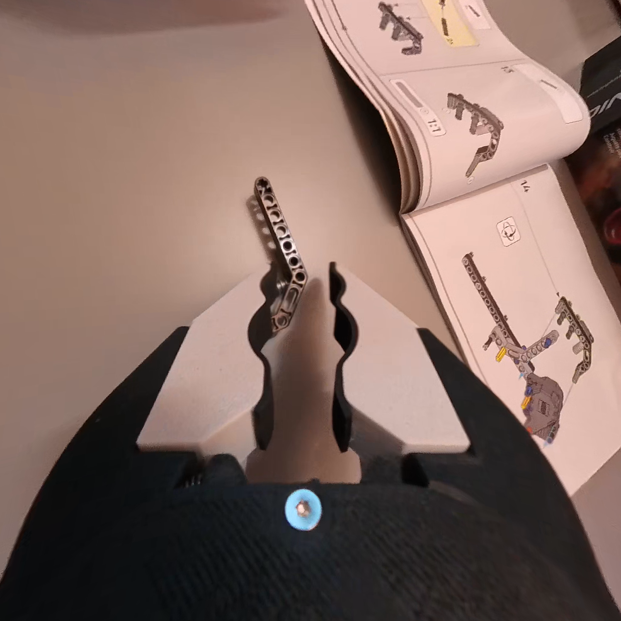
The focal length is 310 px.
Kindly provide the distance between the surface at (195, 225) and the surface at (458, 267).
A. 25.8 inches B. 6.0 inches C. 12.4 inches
B

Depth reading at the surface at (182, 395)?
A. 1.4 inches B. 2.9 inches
B

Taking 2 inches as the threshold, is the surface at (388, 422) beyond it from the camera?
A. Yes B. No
A

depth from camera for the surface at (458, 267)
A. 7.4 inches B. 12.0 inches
A

